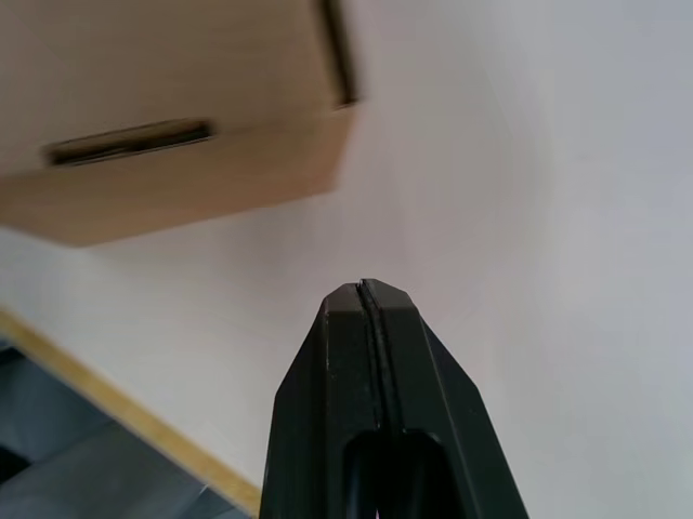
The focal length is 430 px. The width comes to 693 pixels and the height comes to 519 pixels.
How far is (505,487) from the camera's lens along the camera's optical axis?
0.177ft

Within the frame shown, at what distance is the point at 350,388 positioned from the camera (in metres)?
0.060

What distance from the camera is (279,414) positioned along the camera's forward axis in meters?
0.062

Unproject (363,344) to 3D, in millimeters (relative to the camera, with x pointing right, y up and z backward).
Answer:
(4, -14, -68)

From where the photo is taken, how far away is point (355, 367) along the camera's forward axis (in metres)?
0.064

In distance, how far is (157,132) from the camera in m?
0.094

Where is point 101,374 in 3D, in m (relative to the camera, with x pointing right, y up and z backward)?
(-0.082, -0.040, -0.145)

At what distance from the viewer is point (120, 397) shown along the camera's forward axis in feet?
0.475

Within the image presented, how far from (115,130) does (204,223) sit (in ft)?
0.190

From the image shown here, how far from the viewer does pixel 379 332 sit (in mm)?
69

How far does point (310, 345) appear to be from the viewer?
0.071 metres

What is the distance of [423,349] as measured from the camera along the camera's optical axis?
6.6 centimetres

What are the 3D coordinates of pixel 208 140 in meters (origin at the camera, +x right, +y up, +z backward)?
(-0.029, 0.026, -0.094)
